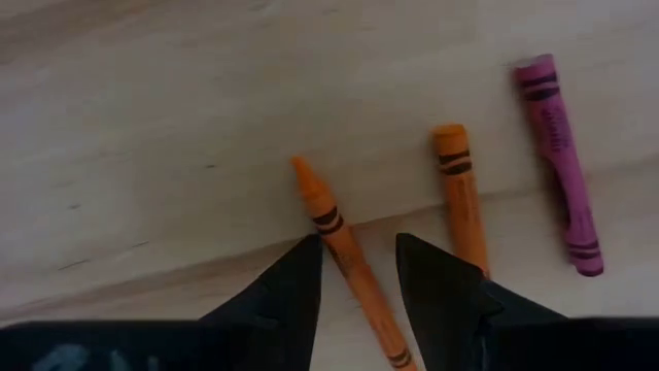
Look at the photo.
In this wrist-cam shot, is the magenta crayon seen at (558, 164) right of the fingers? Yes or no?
yes
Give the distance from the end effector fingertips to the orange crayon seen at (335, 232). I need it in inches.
0.5
